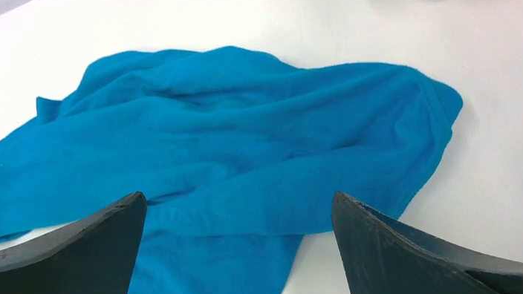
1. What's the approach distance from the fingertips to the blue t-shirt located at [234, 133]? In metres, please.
~0.123 m
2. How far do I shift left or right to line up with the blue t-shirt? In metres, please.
left by 0.005 m
